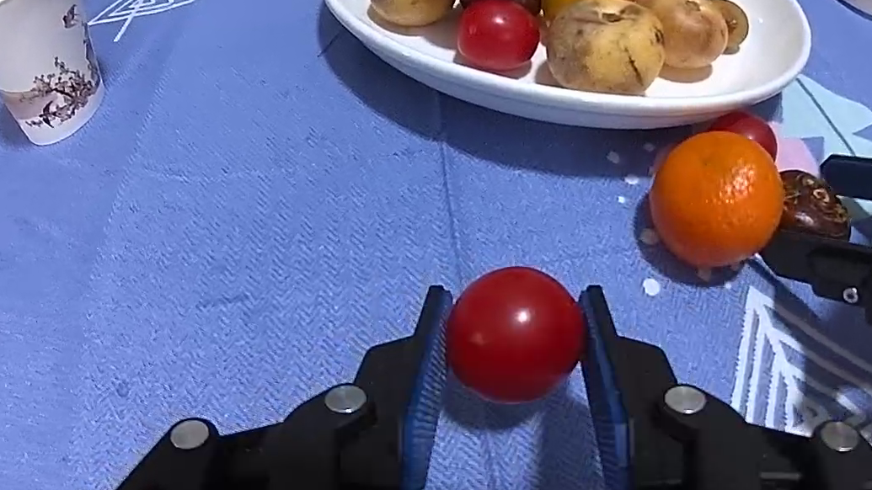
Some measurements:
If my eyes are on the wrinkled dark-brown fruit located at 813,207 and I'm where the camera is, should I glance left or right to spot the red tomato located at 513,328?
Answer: Left
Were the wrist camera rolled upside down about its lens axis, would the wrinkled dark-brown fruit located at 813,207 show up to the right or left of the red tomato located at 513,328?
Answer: Left
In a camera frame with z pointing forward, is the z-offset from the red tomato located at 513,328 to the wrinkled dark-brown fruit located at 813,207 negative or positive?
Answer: Positive
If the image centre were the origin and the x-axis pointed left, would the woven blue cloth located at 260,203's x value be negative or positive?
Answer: Positive
